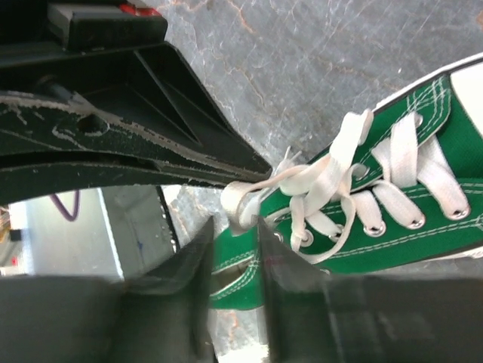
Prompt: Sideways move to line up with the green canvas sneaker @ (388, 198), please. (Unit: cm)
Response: right 7.0 cm

